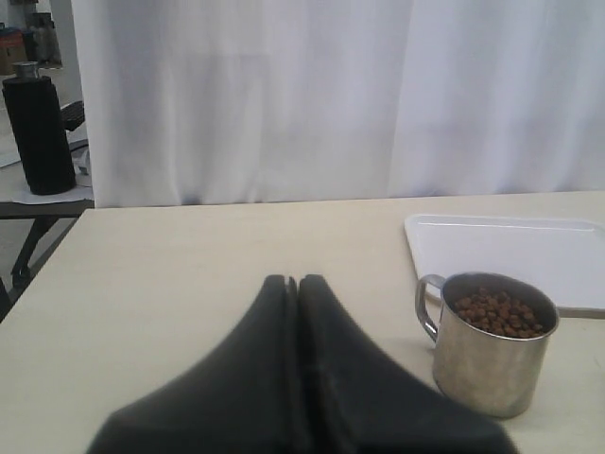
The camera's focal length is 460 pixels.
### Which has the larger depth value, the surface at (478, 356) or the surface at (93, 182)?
the surface at (93, 182)

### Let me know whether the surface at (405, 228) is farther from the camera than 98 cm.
no

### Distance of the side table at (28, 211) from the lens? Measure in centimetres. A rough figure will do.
72 cm

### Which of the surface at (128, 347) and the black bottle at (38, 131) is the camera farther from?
the black bottle at (38, 131)

